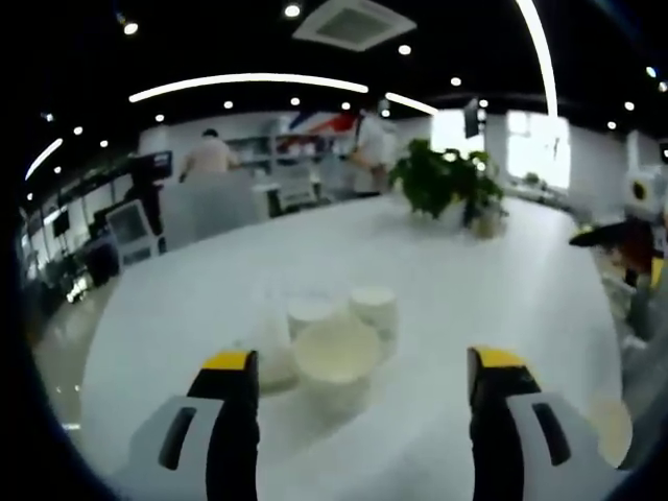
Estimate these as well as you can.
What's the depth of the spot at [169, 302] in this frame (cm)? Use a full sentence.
The range from the camera to the spot at [169, 302] is 35.1 centimetres.
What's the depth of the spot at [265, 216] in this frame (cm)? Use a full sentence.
The range from the camera to the spot at [265, 216] is 253.2 centimetres.
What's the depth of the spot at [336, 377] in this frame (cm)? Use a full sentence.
The range from the camera to the spot at [336, 377] is 14.6 centimetres.
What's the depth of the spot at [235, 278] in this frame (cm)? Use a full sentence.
The range from the camera to the spot at [235, 278] is 44.9 centimetres.
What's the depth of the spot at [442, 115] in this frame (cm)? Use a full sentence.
The range from the camera to the spot at [442, 115] is 482.3 centimetres.
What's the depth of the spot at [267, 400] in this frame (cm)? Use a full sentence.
The range from the camera to the spot at [267, 400] is 19.1 centimetres.
